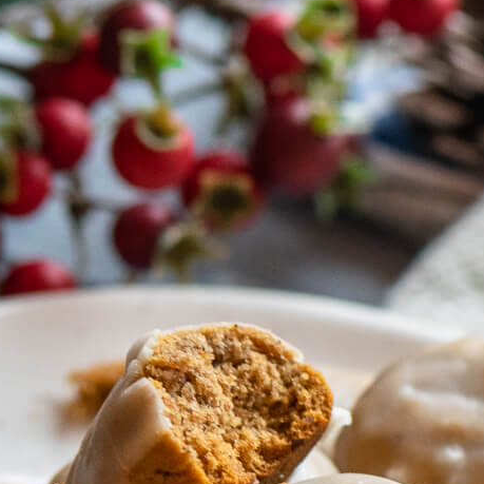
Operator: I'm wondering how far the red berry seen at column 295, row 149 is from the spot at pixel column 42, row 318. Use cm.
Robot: 7.6 centimeters.
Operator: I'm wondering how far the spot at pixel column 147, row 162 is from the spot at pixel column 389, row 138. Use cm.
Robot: 10.3 centimeters.
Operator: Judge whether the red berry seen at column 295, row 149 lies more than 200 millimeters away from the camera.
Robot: Yes.
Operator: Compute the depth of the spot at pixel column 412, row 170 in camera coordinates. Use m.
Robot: 0.556 meters.
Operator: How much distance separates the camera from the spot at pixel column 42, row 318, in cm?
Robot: 45.3 centimeters.
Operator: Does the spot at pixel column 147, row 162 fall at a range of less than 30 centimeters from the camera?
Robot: No.
